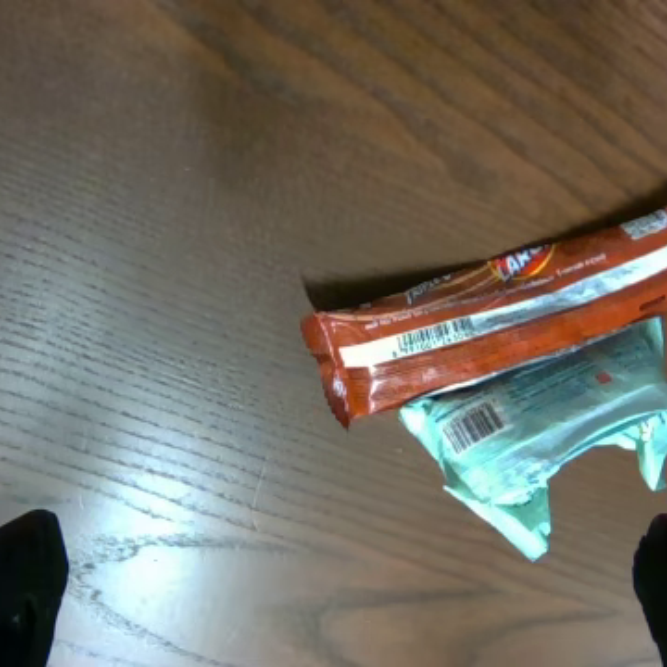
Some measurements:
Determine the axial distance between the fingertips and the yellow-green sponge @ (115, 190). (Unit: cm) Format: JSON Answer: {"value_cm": null}
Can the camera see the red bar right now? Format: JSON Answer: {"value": true}
